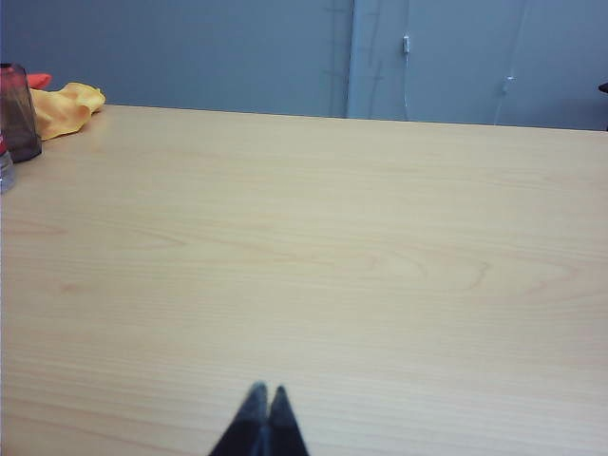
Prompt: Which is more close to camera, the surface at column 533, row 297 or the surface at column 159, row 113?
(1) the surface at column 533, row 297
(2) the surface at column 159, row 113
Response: (1)

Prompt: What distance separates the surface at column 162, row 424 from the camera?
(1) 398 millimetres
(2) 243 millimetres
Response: (2)

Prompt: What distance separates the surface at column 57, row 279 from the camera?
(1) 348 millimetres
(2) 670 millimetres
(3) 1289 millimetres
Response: (1)

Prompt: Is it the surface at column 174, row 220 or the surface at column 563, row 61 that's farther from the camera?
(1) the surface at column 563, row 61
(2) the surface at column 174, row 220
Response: (1)

